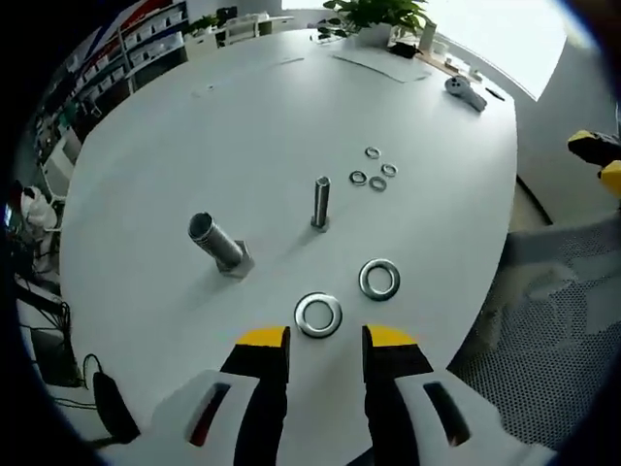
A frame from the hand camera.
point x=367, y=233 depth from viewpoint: 191 millimetres
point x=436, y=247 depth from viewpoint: 189 millimetres
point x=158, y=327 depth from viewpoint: 137 millimetres
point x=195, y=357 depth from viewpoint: 131 millimetres
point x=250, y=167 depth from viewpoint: 220 millimetres
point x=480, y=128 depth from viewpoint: 323 millimetres
